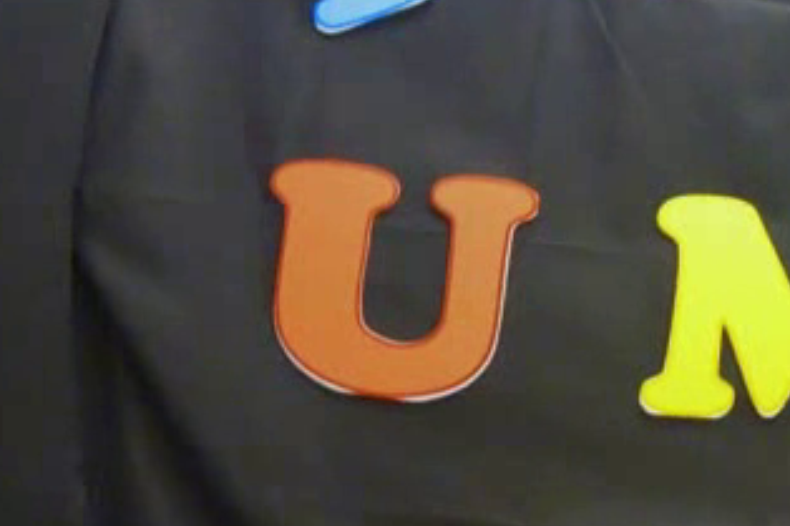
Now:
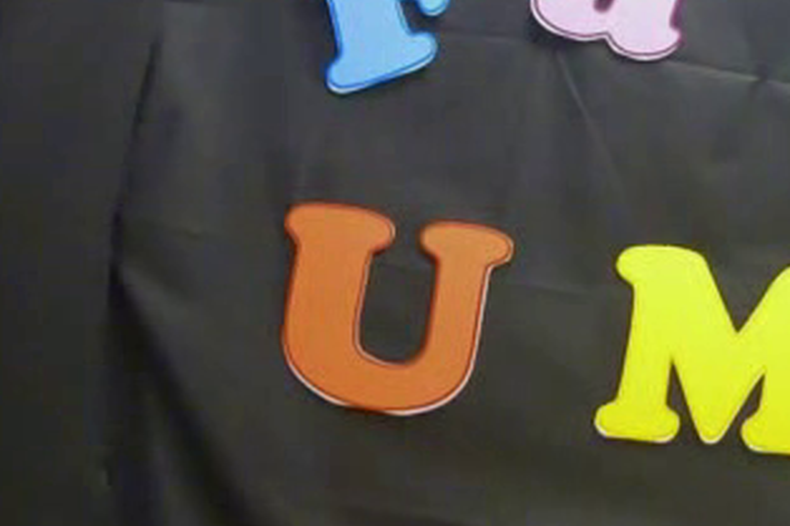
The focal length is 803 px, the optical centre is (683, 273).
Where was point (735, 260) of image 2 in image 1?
[789, 210]
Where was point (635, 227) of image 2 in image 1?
[676, 176]
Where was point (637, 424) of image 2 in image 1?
[687, 398]
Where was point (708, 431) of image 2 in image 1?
[765, 403]
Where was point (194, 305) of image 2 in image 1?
[170, 285]
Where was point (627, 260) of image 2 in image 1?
[669, 213]
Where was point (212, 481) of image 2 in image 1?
[205, 486]
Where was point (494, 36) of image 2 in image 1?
out of view
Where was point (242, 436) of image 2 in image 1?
[236, 433]
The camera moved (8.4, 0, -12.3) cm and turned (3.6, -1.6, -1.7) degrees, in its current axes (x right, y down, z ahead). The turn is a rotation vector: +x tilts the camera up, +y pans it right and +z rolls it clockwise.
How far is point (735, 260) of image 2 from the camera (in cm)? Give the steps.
Same point in image 1: (789, 210)
Lens distortion: too large to triangulate
Depth by eye ≈ 106.7 cm
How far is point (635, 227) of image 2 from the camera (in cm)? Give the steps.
Same point in image 1: (676, 176)
Lens distortion: too large to triangulate
Depth by eye ≈ 105.5 cm
